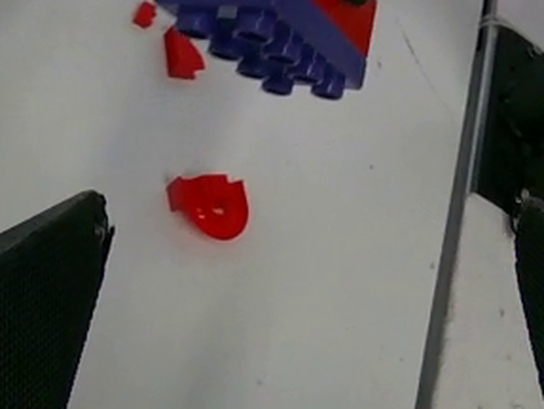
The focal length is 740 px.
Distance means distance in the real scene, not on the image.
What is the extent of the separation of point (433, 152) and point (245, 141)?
0.170m

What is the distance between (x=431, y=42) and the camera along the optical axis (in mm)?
629

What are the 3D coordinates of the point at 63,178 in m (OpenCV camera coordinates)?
(-0.114, -0.015, 0.420)

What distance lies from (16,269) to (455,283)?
45.8 cm

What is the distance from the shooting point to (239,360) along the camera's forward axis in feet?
1.428

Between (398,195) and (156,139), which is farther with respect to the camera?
(398,195)

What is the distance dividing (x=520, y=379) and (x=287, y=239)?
20.5 centimetres

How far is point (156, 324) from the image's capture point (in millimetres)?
418

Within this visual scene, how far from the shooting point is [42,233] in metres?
0.124

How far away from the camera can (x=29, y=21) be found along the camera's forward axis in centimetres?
44.1

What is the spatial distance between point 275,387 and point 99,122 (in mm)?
185

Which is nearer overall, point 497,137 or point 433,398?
point 433,398

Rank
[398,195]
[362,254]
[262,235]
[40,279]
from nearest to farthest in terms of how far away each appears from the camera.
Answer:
[40,279] < [262,235] < [362,254] < [398,195]

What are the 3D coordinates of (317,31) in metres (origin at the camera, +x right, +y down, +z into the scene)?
(0.011, -0.043, 0.181)

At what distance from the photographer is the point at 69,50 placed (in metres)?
0.449

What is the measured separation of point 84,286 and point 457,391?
0.408 m

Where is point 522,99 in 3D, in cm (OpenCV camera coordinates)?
(21.1, -8.9, 60.7)

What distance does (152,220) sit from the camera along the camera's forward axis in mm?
438

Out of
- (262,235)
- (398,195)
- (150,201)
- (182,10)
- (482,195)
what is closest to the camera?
(182,10)

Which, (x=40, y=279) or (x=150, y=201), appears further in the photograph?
(x=150, y=201)

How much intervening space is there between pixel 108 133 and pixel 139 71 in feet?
0.166

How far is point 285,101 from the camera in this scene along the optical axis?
52.0 centimetres

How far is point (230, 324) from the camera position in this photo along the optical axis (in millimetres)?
440
